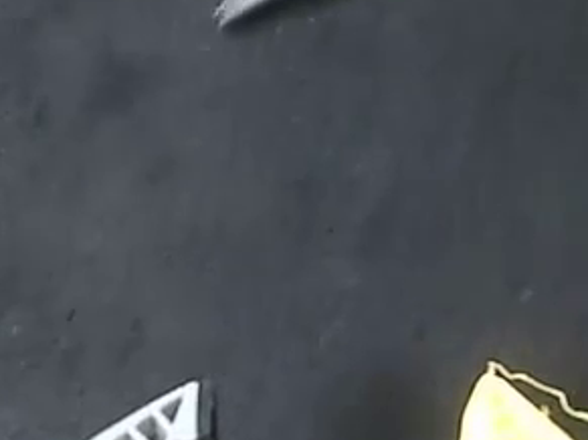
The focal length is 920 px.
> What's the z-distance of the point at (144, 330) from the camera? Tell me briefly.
In camera coordinates, the point at (144, 330) has a depth of 156 mm.
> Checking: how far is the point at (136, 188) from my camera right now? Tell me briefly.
The depth of the point at (136, 188) is 163 mm.
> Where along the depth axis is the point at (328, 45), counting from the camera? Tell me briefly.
Relative to the camera, the point at (328, 45) sits at a depth of 166 mm.
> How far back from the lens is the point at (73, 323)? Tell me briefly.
In this image, the depth of the point at (73, 323) is roughly 158 mm.
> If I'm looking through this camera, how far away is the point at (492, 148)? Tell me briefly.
Relative to the camera, the point at (492, 148) sits at a depth of 157 mm.
